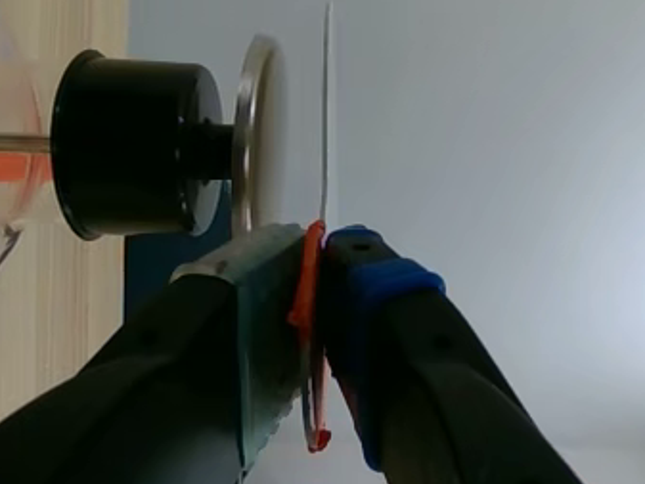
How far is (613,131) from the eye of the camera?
129.7 cm

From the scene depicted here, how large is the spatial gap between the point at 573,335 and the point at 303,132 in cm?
101.7

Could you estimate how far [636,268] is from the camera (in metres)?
1.66

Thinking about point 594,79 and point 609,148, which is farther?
point 609,148

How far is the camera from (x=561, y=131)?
1.31 m

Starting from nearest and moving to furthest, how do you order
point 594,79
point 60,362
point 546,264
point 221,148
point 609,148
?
point 221,148 < point 60,362 < point 594,79 < point 609,148 < point 546,264

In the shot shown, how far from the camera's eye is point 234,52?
1211 millimetres

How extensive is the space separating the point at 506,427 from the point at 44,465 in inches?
1.68

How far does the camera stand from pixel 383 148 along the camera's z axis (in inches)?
54.51

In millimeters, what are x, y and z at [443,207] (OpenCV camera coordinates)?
(249, -71, 1523)

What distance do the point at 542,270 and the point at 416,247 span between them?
30.8 cm

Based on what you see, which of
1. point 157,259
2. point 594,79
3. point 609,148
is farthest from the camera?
point 609,148

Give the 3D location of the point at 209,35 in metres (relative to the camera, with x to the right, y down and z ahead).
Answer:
(-0.173, -0.322, 1.182)

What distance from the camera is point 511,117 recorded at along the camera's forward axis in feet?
4.23

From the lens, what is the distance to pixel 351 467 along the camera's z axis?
2.69 m

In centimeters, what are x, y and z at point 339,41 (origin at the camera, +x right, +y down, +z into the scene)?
(2.9, -31.5, 117.3)

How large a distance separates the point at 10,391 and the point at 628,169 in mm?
1254

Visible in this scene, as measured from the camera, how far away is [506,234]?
62.47 inches

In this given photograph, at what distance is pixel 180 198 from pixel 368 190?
1352 mm

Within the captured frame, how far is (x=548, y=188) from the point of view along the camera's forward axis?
1.44 m

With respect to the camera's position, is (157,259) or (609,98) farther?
(609,98)

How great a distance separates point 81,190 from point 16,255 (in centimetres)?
26.4

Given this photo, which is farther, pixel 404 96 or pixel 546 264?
pixel 546 264
